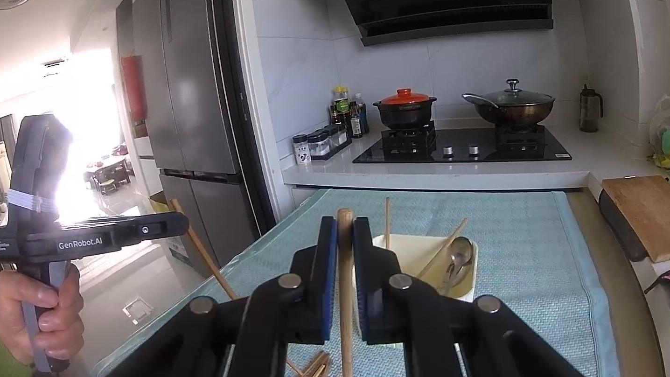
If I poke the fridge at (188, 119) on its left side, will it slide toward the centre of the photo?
yes

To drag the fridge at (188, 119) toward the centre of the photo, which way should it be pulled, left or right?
right

